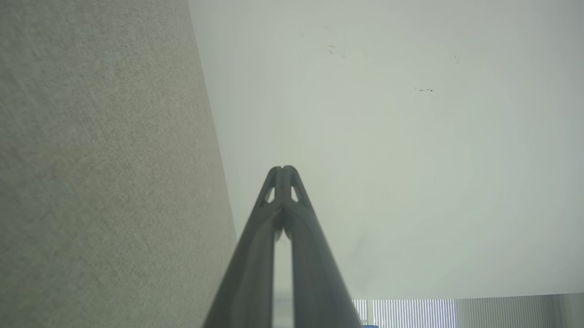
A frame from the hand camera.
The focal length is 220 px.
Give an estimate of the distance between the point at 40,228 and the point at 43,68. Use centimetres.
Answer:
9.2 cm
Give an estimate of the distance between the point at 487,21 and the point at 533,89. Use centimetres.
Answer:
20.5 cm
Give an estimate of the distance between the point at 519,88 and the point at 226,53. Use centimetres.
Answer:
67.9 cm
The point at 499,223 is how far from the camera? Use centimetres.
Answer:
64.1 cm
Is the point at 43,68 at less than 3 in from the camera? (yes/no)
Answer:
No
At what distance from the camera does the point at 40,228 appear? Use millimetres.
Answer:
120 mm
